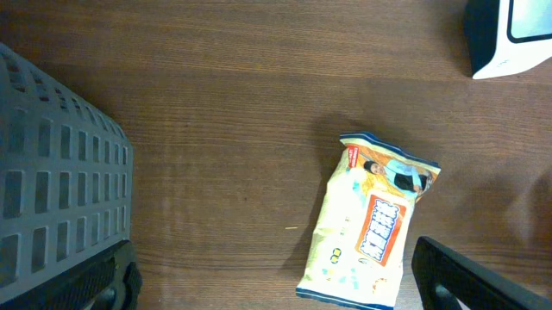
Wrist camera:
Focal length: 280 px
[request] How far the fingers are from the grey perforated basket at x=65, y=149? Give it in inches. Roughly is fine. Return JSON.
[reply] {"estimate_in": 8}
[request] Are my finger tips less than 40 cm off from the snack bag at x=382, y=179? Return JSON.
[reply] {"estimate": true}
